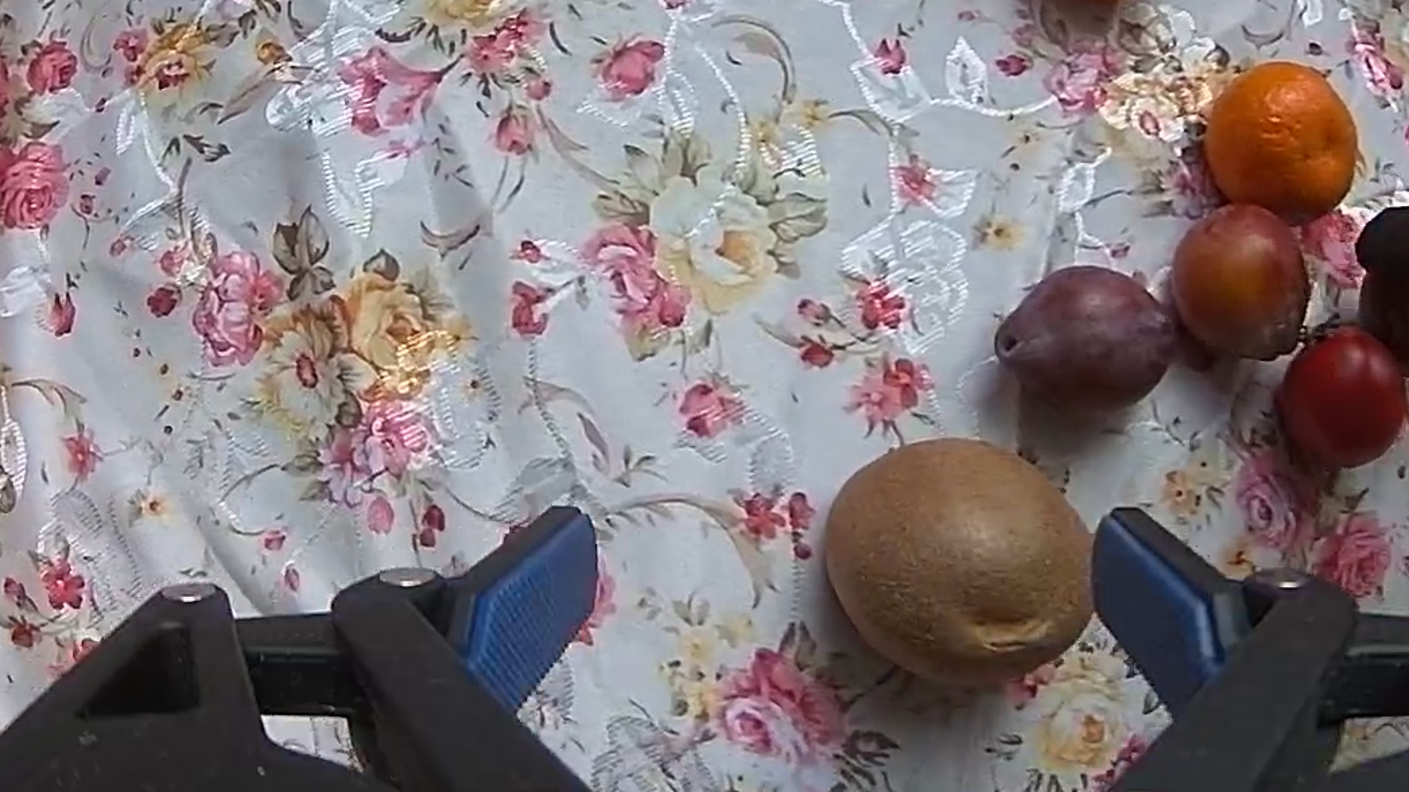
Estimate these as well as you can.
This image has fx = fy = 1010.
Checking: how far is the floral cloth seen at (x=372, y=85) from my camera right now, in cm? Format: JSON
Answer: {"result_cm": 21.9}
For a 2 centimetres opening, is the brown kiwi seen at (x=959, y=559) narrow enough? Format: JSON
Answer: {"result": false}
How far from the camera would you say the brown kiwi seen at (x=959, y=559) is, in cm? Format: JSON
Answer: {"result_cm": 18.4}
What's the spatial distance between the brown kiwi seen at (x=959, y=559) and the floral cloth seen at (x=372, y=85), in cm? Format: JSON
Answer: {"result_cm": 17.2}
